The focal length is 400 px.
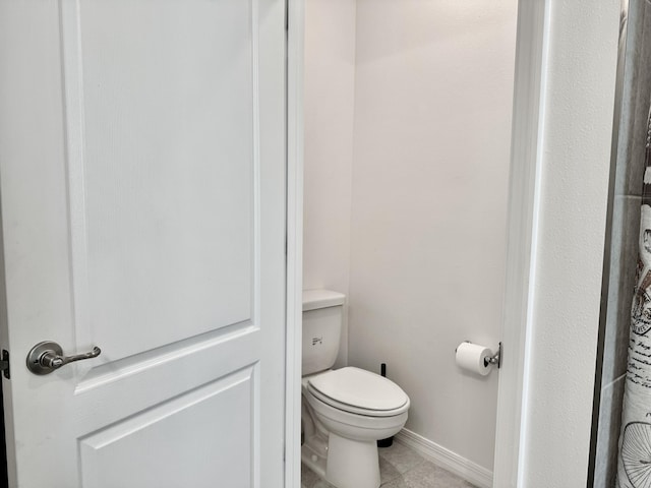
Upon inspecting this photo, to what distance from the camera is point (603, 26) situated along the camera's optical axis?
783 mm

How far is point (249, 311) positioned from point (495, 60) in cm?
149

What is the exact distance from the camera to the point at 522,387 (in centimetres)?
90

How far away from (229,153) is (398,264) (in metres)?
1.32

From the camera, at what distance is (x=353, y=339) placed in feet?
7.99

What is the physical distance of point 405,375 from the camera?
2164 millimetres

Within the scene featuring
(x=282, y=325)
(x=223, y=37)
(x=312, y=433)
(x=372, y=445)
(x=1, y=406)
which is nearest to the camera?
(x=1, y=406)

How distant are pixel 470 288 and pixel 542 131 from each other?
3.65ft

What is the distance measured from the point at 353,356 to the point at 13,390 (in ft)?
6.35

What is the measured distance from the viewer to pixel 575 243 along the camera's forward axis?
0.83 meters

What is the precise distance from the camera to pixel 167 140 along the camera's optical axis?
92cm

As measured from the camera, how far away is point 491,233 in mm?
1779

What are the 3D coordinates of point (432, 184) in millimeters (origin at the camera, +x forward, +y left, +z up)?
(1987, -532, 295)

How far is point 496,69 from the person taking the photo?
1735mm

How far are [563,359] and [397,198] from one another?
4.58ft

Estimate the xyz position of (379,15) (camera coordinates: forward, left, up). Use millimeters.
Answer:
(2189, -297, 1247)

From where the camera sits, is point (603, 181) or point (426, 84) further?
point (426, 84)

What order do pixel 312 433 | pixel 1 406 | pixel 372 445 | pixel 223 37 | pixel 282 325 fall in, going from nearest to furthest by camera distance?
pixel 1 406
pixel 223 37
pixel 282 325
pixel 372 445
pixel 312 433

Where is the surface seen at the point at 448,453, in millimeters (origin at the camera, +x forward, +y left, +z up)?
(1984, -607, -1039)

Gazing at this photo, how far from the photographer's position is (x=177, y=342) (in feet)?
3.23

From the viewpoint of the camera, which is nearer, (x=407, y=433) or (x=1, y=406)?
(x=1, y=406)

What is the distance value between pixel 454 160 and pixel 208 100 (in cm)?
127

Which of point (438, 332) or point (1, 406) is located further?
point (438, 332)
